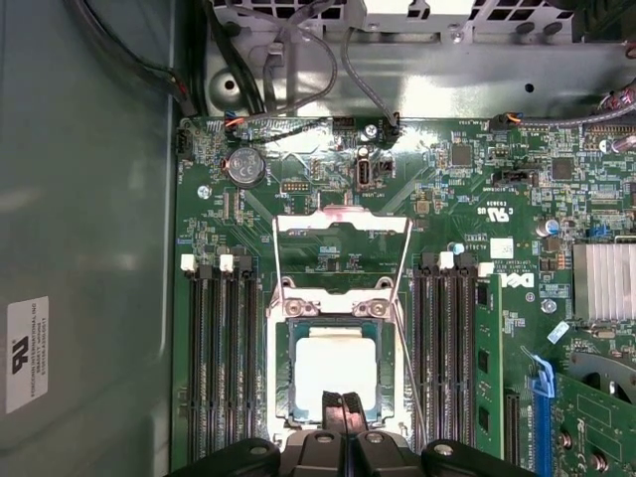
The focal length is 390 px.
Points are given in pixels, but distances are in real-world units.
**Report the point-to-point distance between point column 248, row 183 and point column 131, row 348.**
10.2 cm.

**Less than 40 cm from the camera: is that where point column 248, row 183 is?**
Yep.

**Need depth of point column 585, row 295 from the camera.**
21.1 cm.

**How far is point column 253, row 184 from where the picture was taken?**
22.0 cm.

**does point column 43, row 101 sit closer to the lens than point column 549, row 397 does**
Yep.

**How far does the camera sit from point column 131, row 348?**
17.9 cm.

